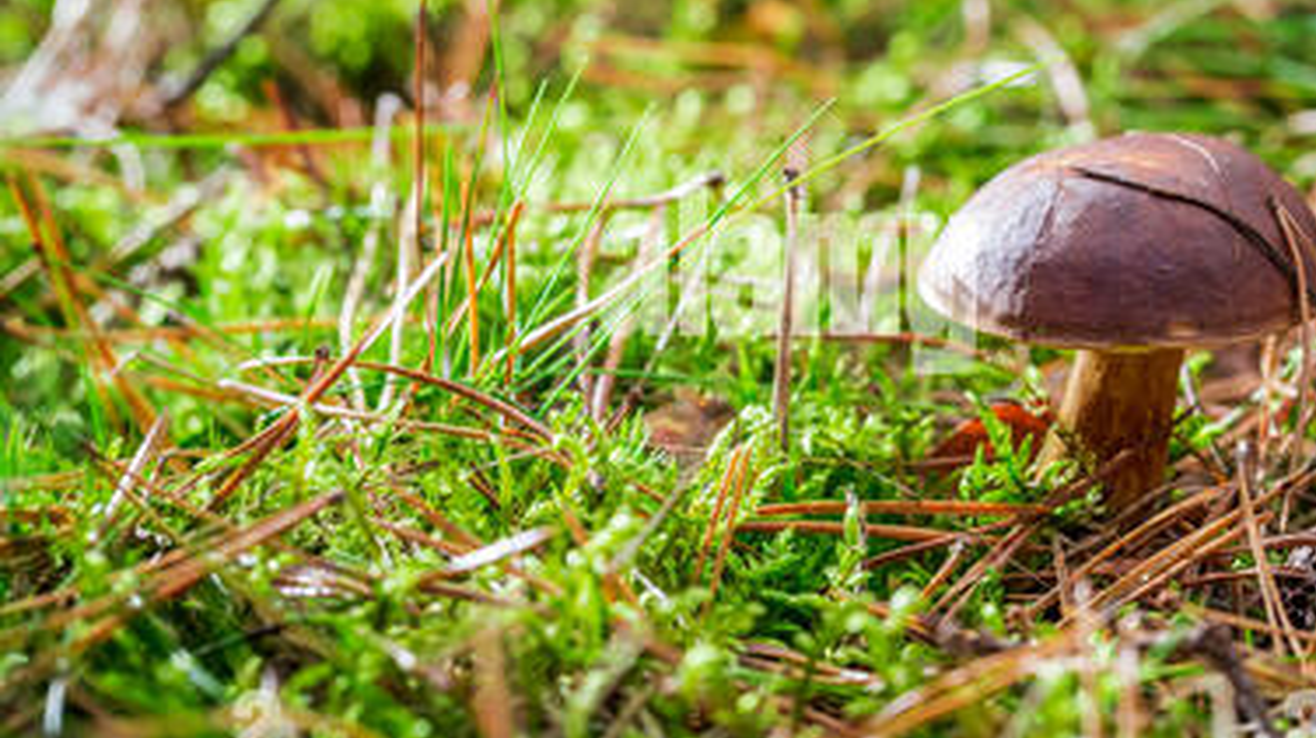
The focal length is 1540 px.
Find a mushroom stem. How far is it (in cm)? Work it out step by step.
Pixel: (1125, 414)
Edge pixels: (1121, 351), (1128, 501)
Size in pixels = √((1128 - 1121)² + (501 - 351)²) = 150 px
True size ≈ 2.7 cm
Depth = focal length · true size / size in pixels = 1540 · 2.7 / 150 = 27.7 cm
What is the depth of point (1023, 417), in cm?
29.0
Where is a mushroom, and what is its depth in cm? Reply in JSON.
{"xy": [1132, 278], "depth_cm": 24.1}
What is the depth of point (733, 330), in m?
0.310
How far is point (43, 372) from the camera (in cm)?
32.3
